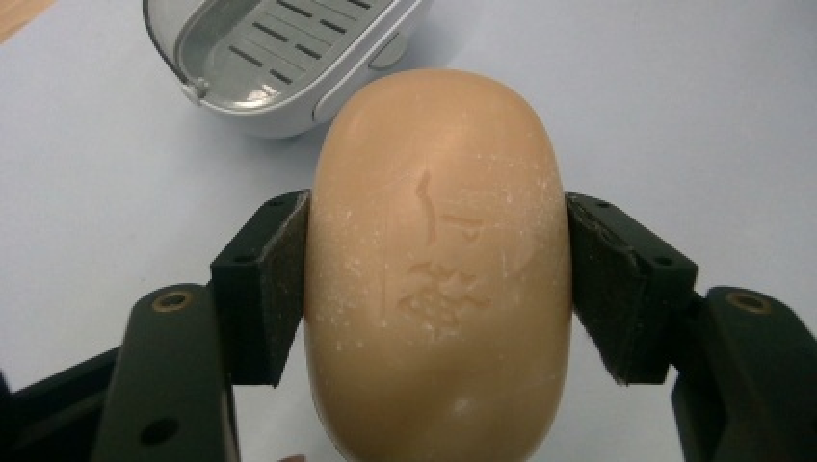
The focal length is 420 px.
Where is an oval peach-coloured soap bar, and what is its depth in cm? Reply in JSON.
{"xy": [438, 310], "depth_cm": 7.7}
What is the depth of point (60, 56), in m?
0.226
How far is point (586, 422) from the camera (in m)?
0.181
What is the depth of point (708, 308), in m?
0.070
